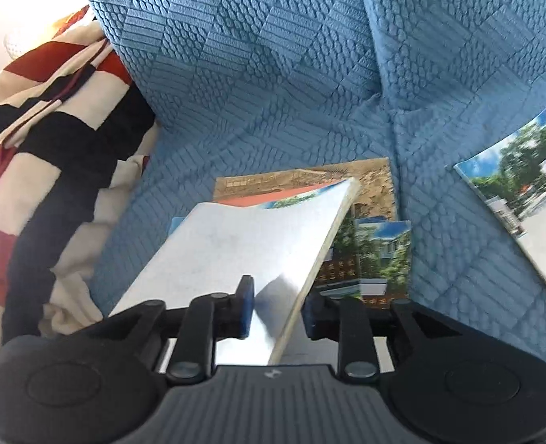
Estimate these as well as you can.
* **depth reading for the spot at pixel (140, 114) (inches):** 17.0
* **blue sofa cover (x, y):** (269, 64)
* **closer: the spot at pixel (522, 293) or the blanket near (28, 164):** spot at pixel (522, 293)
